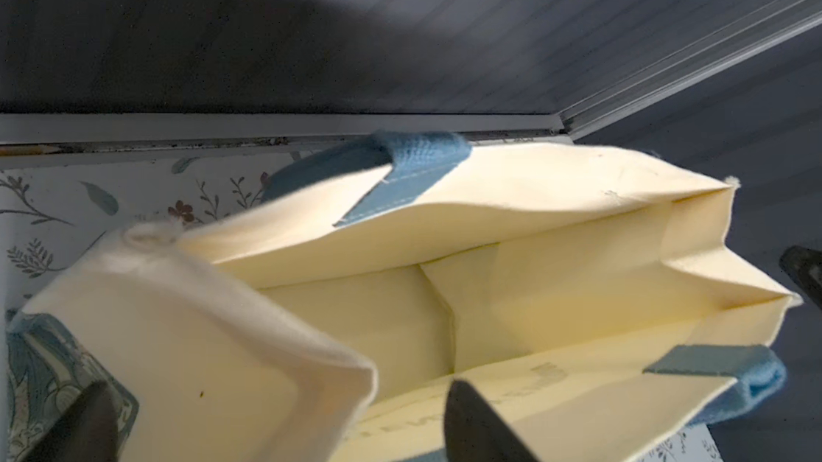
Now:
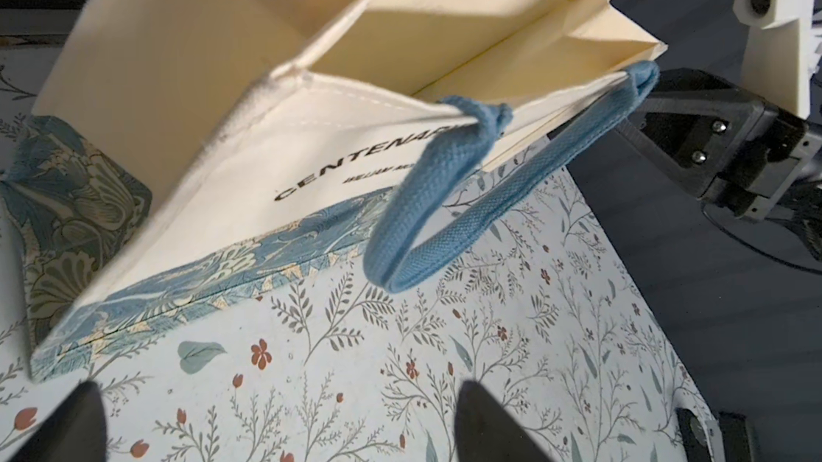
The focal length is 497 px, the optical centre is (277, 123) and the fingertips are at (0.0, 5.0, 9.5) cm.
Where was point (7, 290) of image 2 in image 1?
out of view
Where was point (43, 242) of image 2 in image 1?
[33, 410]
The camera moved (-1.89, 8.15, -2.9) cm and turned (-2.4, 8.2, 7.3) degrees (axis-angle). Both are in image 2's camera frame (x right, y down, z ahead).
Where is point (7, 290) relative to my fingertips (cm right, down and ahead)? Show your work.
In image 1: out of view, so can't triangulate
Estimated depth ≈ 26.8 cm
Right of the camera ≈ -14.6 cm
Down from the camera ≈ 8.4 cm
From the fingertips = (right, down, depth) − fingertips = (-14.6, 8.4, 26.8) − (0.0, 5.0, 9.5) = (-14.6, 3.4, 17.3) cm
Would closing now pinch that exact spot? no
